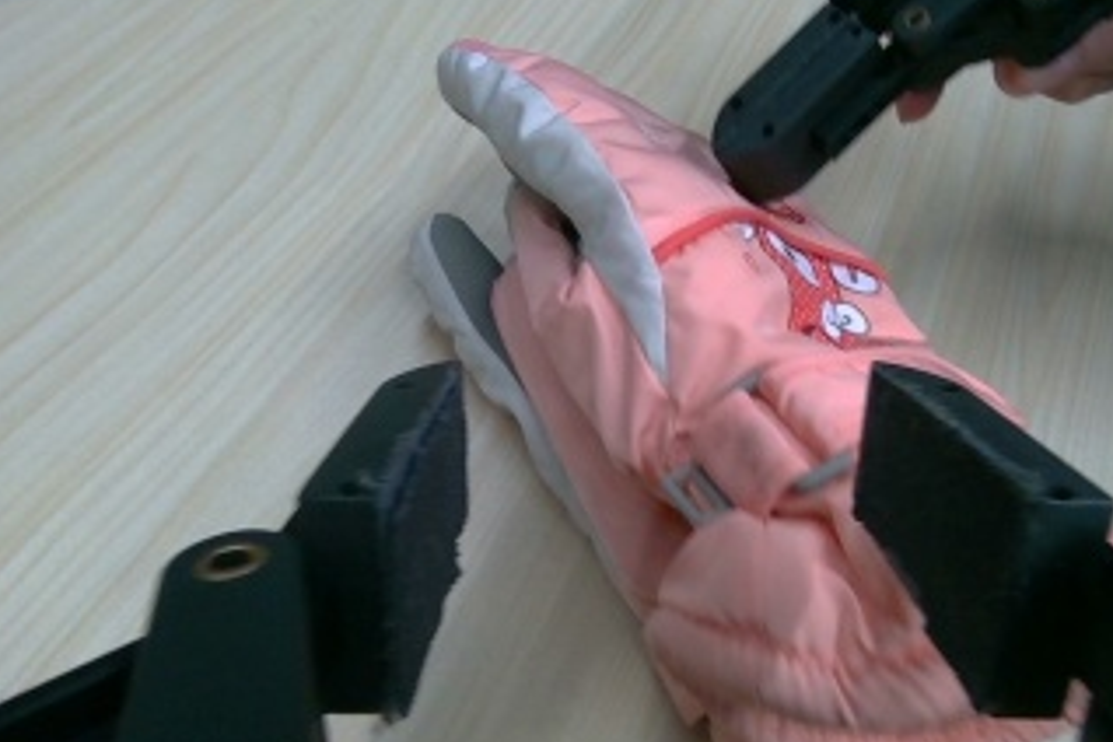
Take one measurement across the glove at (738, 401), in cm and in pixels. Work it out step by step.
True span ≈ 9.9 cm
Edge pixels: (565, 497), (902, 311)
Span in pixels = √((902 - 565)² + (497 - 311)²) = 385 px
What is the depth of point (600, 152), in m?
0.18
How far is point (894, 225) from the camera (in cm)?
30.2
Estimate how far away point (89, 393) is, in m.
0.22
